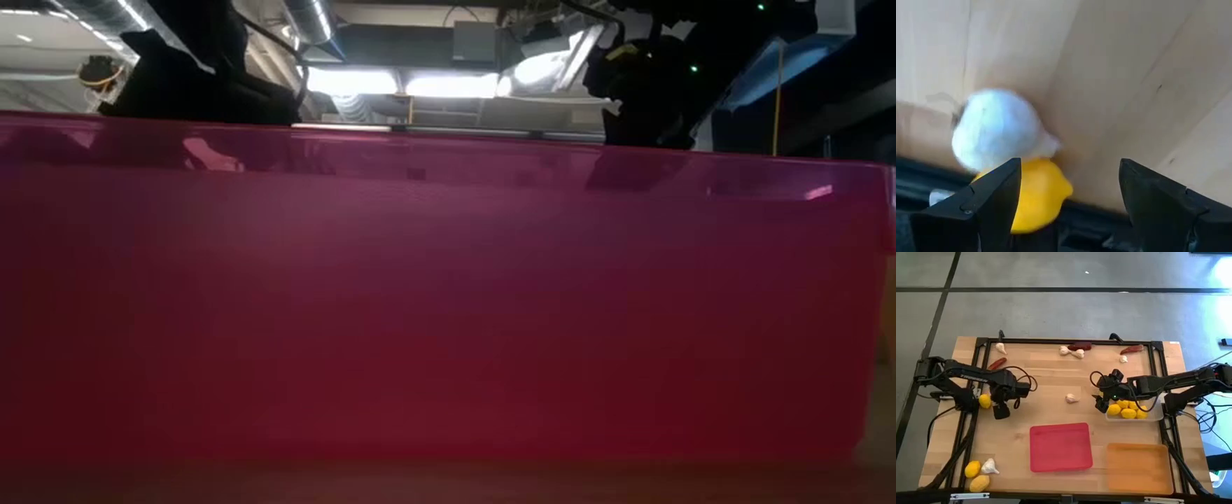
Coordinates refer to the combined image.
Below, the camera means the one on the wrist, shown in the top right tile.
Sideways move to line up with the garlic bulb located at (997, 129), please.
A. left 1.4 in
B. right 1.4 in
A. left 1.4 in

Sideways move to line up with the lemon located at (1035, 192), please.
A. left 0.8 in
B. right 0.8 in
A. left 0.8 in

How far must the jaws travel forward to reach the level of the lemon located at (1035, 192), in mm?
18 mm

